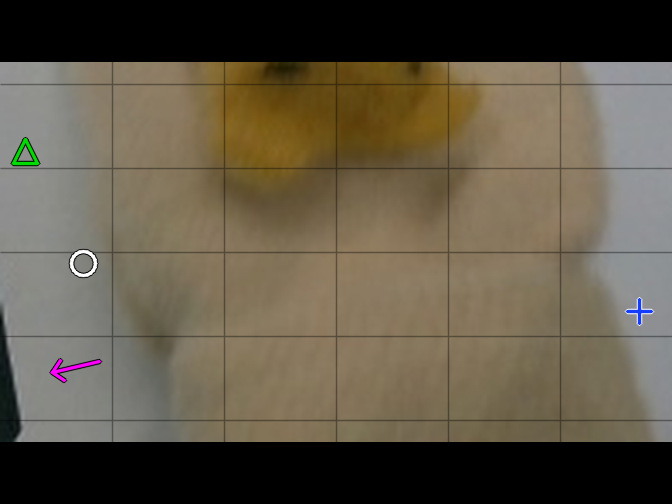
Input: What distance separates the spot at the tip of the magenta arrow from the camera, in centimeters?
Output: 14.3 centimetres
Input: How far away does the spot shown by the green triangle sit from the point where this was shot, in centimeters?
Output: 16.3 centimetres
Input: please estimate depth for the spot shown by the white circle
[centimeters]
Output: 15.4 centimetres
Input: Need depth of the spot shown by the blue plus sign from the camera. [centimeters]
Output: 16.1 centimetres
